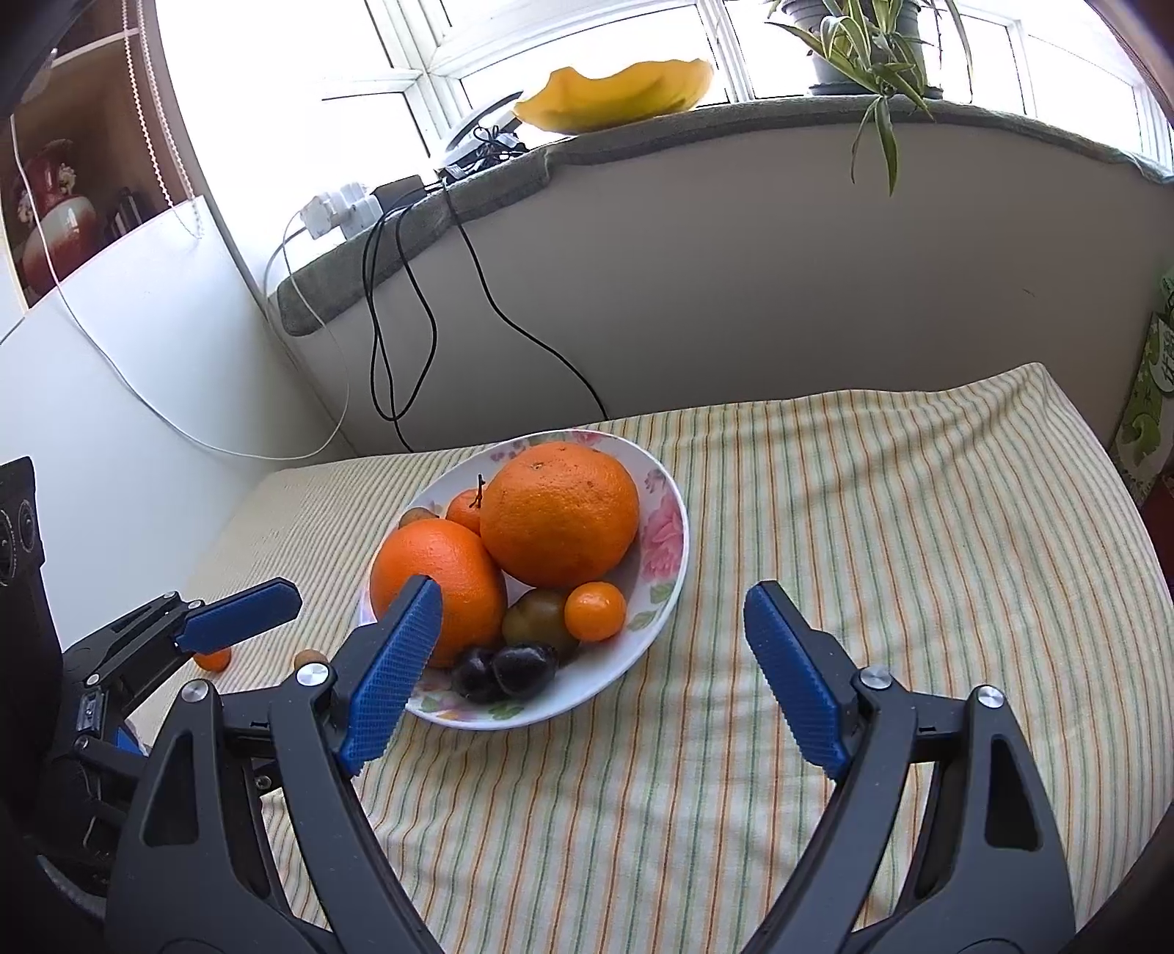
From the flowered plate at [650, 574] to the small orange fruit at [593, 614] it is 3.5 cm.
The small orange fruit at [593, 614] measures 2.4 cm across.
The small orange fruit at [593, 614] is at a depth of 16.6 cm.
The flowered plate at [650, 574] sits 18.9 cm from the camera.
